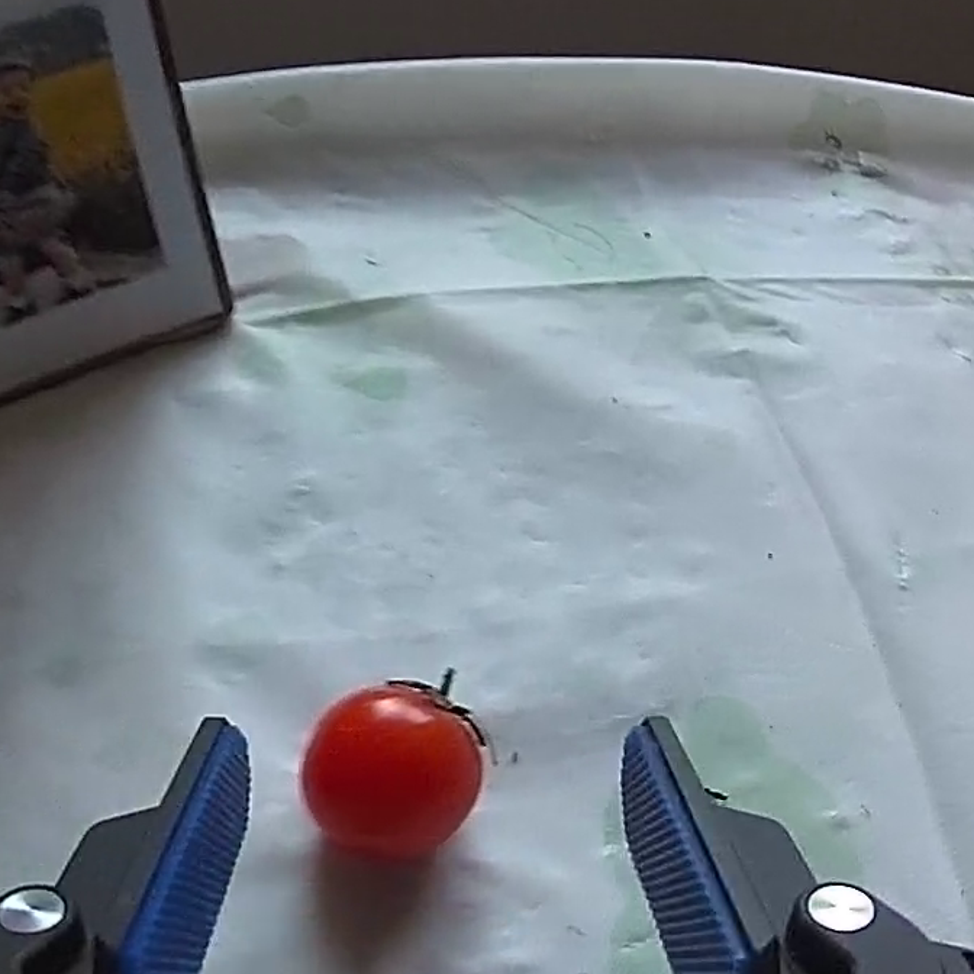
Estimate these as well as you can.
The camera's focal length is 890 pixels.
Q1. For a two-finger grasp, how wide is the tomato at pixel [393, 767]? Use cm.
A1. Best guess: 2.7 centimeters.

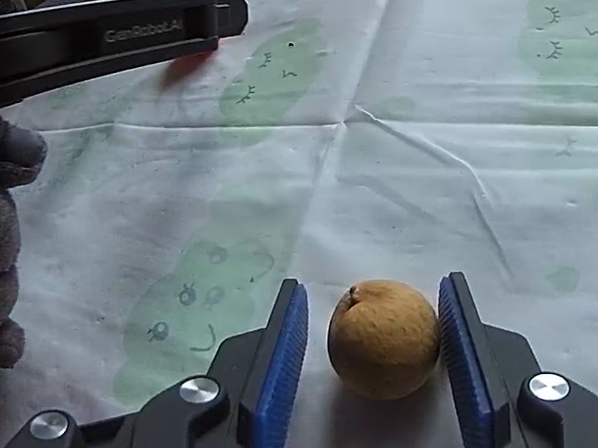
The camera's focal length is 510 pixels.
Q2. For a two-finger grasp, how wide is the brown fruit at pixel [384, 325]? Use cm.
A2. Best guess: 2.4 centimeters.

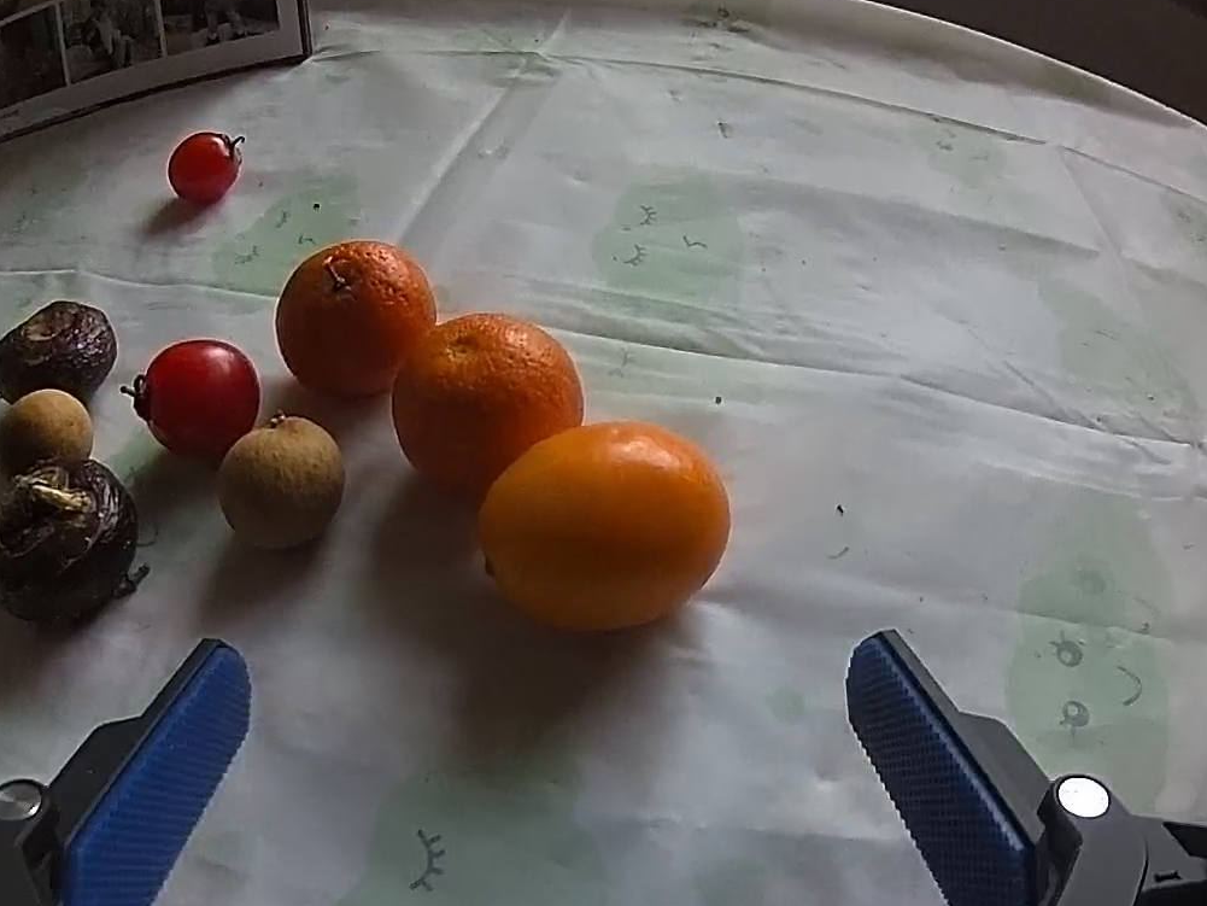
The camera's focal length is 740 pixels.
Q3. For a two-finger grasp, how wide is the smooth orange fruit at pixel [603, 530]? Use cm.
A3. Best guess: 4.3 centimeters.

